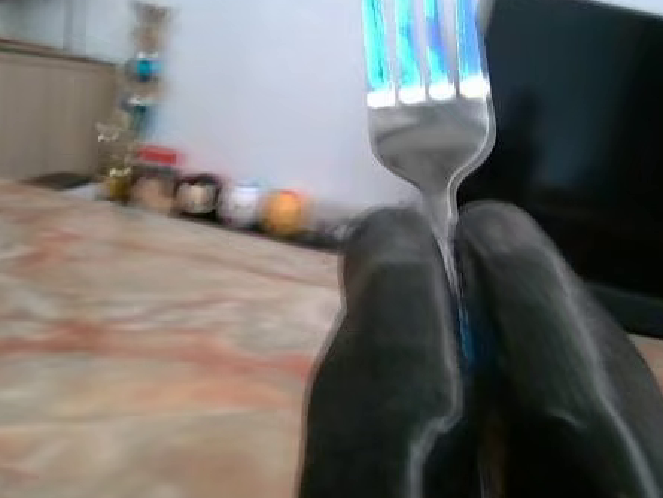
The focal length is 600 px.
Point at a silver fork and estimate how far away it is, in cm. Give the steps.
Location: (429, 118)
Endpoints: (369, 113), (489, 98)
Size in pixels = sqrt((489 - 369)^2 + (113 - 98)^2) = 121 px
Real size ≈ 2.3 cm
Distance from the camera = focal length * real size / size in pixels = 600 * 2.3 / 121 = 11.4 cm
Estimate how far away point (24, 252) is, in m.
0.62
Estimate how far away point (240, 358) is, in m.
0.49
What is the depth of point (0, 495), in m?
0.29
